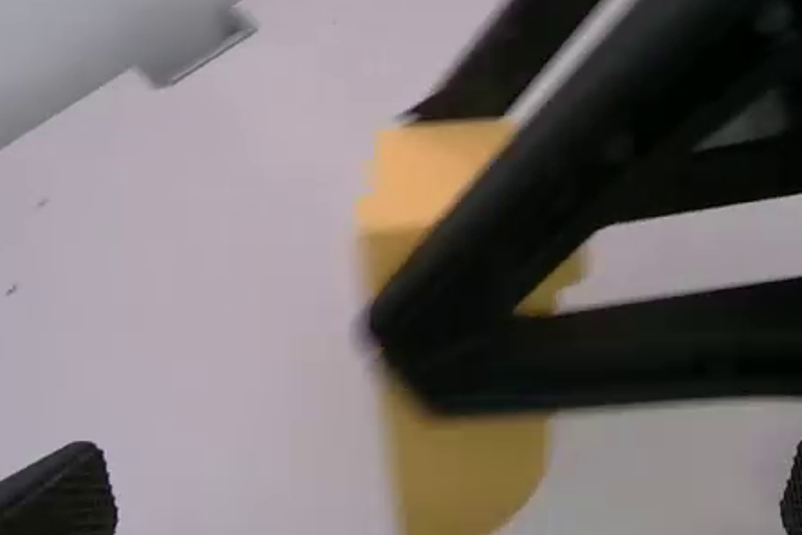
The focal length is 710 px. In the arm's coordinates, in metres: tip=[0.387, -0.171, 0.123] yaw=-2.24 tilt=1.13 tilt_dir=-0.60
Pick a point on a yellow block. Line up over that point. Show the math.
Yellow block: pixel (425, 172)
Spot straight below the gripper: (450, 479)
Offset right in the image ~ 0.001 m
Offset up in the image ~ 0.028 m
Image right, in the arm's axes = (cos(yaw), sin(yaw)) = (cos(-2.24), sin(-2.24)) = (-0.620, -0.784)
Image up, in the arm's axes = (-sin(yaw), cos(yaw)) = (0.784, -0.620)
Move = offset right * image right + offset up * image up = 0.001 * (-0.620, -0.784) + 0.028 * (0.784, -0.620) = (0.021, -0.018) m
Goal = tip + move = (0.387, -0.171) + (0.021, -0.018) = (0.408, -0.189) m
Length of the move = sqrt(0.021**2 + (-0.018)**2) = 0.028 m
Lined up before the move (within 0.02 m)? 0.028 >= 0.02, so no
